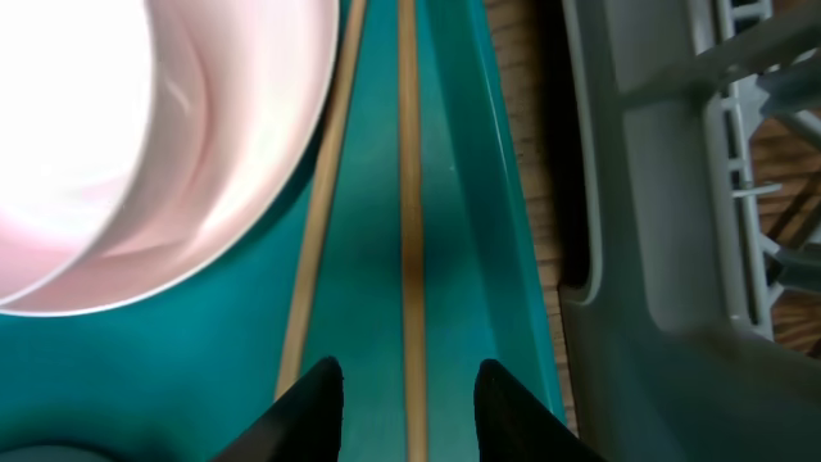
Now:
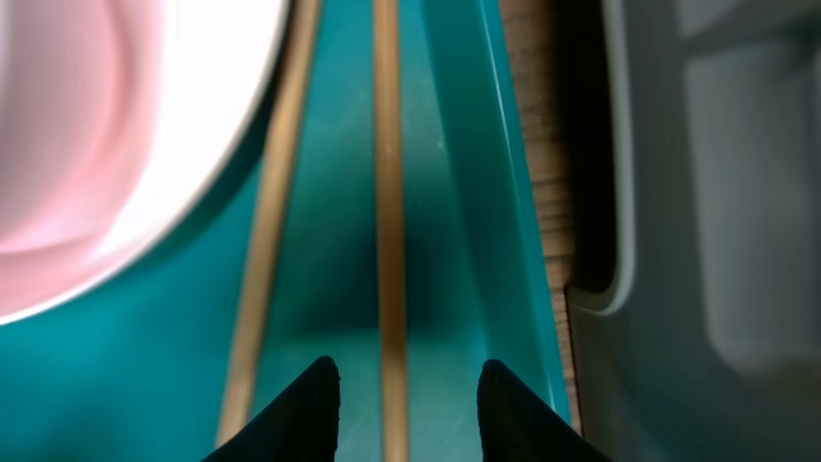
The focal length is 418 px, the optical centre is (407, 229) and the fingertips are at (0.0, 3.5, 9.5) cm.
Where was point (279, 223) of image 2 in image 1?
[323, 229]
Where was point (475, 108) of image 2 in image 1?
[478, 140]
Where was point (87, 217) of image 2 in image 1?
[181, 224]
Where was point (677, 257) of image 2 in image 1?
[627, 255]
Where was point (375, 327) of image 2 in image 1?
[399, 325]
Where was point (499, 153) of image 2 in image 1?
[499, 178]
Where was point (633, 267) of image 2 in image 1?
[601, 268]
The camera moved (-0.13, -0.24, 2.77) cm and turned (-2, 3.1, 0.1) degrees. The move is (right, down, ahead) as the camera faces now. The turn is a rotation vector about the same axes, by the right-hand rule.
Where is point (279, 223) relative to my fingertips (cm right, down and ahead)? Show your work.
In image 1: (323, 229)
Lens distortion: small
Without the rotation = (323, 229) rotated by (2, -3.1, -0.1) degrees = (299, 214)
Parallax in x = 299 − 279 = 20 px
Pixels from centre = 299 − 407 = -108 px
Depth = (focal length × move right − pixels from centre × move ahead) / parallax = (418 × (-0.13) − (-108) × 2.77) / 20 = (-54.34 − (-299.16)) / 20 = 244.82 / 20 = 12.2 cm
Right of the camera = (x − centre x) × depth / focal length = (279 − 407) × 12.2 / 418 = -3.7 cm
Down from the camera = (y − centre y) × depth / focal length = (223 − 229) × 12.2 / 418 = -0.2 cm
Offset = (right, down, depth) − fingertips = (-3.7, -0.2, 12.2) − (0.0, 3.5, 9.5) = (-3.7, -3.7, 2.7) cm
Is that point where the fingertips would close? no
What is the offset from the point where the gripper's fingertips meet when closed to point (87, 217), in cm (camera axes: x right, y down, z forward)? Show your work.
In image 1: (181, 224)
Lens distortion: small
Without the rotation = (181, 224) rotated by (2, -3.1, -0.1) degrees = (151, 209)
Parallax in x = 151 − 87 = 64 px
Pixels from centre = 151 − 407 = -256 px
Depth = (focal length × move right − pixels from centre × move ahead) / parallax = (418 × (-0.13) − (-256) × 2.77) / 64 = (-54.34 − (-709.12)) / 64 = 654.78 / 64 = 10.2 cm
Right of the camera = (x − centre x) × depth / focal length = (87 − 407) × 10.2 / 418 = -7.8 cm
Down from the camera = (y − centre y) × depth / focal length = (217 − 229) × 10.2 / 418 = -0.3 cm
Offset = (right, down, depth) − fingertips = (-7.8, -0.3, 10.2) − (0.0, 3.5, 9.5) = (-7.8, -3.8, 0.7) cm
Is that point where the fingertips would close? no
